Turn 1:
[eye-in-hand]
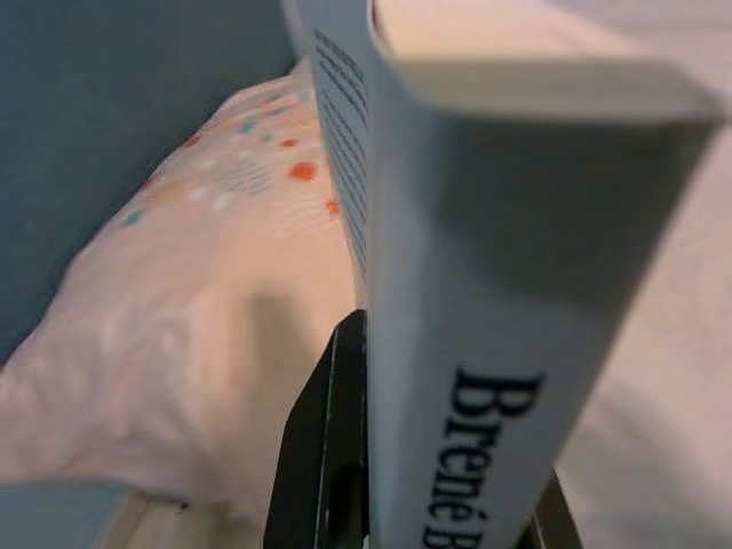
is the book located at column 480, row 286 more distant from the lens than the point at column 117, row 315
No.
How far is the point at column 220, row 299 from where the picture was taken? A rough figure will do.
~41 cm.
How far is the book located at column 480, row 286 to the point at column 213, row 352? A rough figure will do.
~38 cm.
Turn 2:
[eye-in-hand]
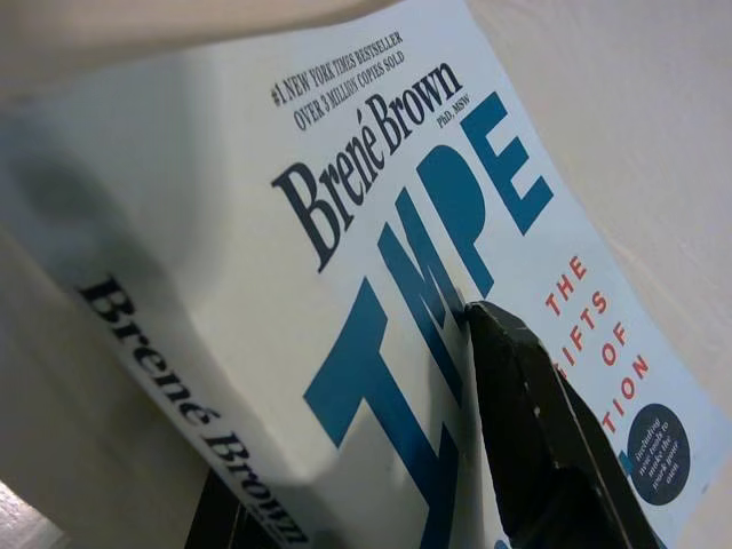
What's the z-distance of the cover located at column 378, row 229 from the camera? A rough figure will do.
~8 cm.
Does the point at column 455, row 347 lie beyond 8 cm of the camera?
Yes.
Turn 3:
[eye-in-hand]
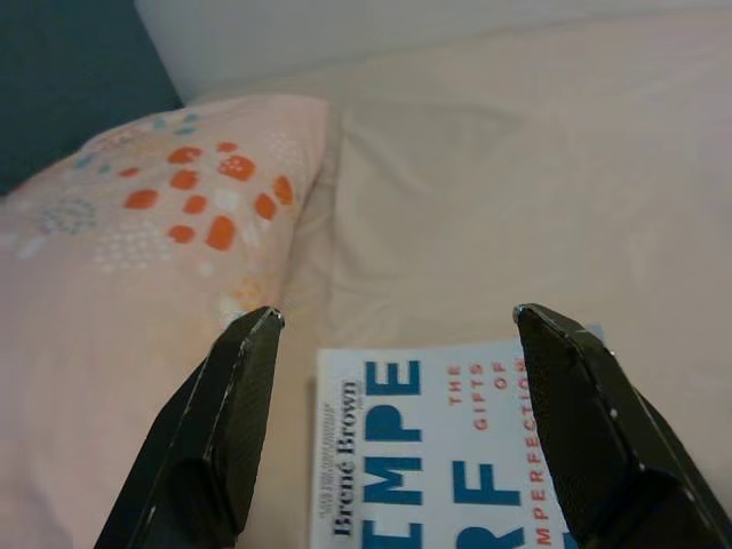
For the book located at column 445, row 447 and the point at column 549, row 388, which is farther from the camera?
The book located at column 445, row 447.
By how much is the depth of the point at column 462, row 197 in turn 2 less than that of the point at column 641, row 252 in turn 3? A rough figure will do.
29 cm.
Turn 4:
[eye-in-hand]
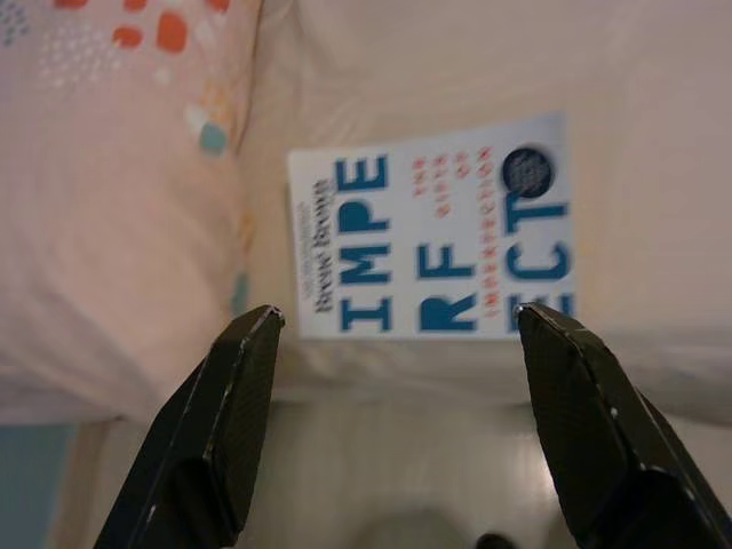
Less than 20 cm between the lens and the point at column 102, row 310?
No.
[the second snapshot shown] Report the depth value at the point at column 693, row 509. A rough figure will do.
~13 cm.
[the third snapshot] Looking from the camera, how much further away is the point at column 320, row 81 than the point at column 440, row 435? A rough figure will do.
~52 cm.
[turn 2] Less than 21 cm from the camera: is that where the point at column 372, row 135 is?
Yes.
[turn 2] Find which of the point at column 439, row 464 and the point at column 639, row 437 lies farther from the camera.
The point at column 639, row 437.
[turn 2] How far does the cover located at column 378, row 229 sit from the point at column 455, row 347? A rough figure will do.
~3 cm.
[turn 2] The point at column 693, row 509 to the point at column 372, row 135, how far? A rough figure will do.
~14 cm.
